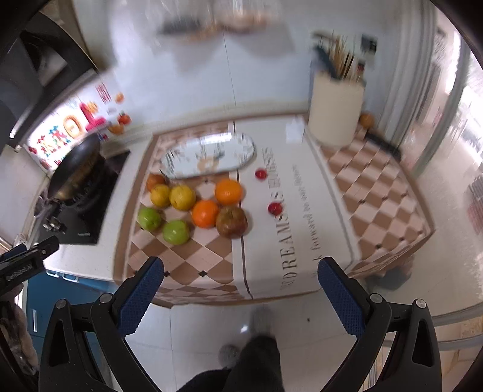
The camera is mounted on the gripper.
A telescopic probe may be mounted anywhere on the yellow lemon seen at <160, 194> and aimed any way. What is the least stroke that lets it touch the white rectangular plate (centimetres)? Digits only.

5.3

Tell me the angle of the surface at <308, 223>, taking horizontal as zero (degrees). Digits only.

0

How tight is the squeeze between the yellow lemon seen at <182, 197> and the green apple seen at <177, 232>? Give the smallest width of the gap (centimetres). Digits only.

3.9

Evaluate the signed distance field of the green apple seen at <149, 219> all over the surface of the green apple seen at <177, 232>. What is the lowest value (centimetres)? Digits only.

3.3

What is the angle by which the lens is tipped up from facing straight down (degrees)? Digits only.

36

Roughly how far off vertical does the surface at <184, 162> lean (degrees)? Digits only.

89

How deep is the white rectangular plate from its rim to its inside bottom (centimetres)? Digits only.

1.8

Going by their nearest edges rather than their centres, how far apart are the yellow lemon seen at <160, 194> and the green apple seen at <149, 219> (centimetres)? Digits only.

1.9

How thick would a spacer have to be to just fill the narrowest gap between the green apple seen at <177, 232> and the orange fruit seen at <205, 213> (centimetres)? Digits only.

1.6

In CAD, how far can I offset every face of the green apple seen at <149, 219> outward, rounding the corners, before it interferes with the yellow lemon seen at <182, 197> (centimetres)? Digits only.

3.8

